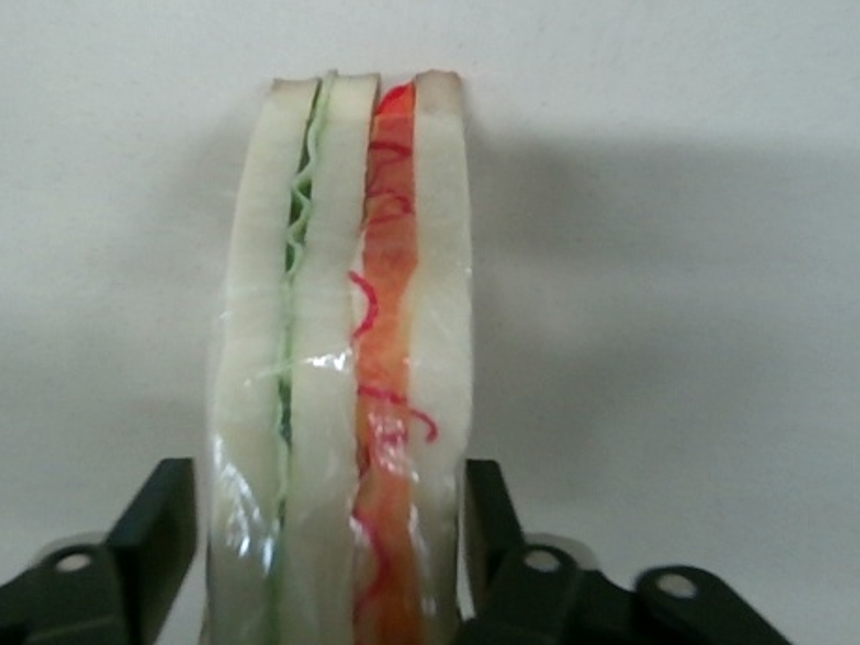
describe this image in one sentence A sandwich in clear plastic wrap, with green and orange-red filling layers, sits between two black gripper fingers against a plain light grey surface.
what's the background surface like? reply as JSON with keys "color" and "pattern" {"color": "light grey", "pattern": "plain"}
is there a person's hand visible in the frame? No, there's no hand in view.
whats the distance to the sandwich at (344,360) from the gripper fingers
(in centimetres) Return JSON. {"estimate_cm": 4.6}
